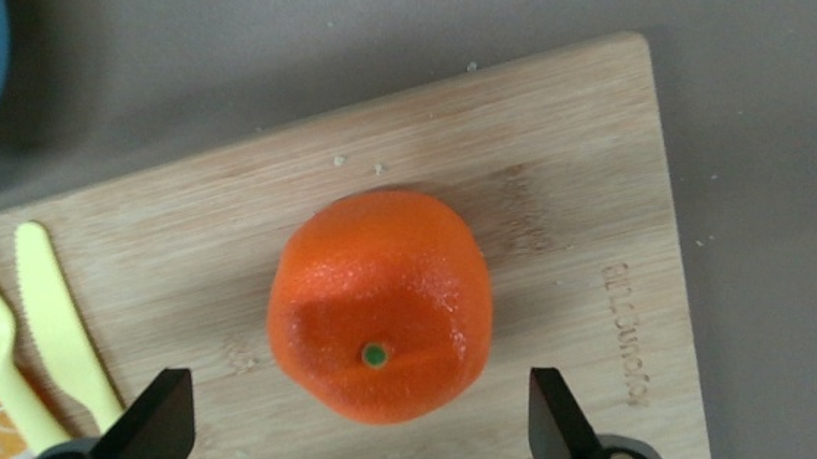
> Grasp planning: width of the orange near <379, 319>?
0.070 metres
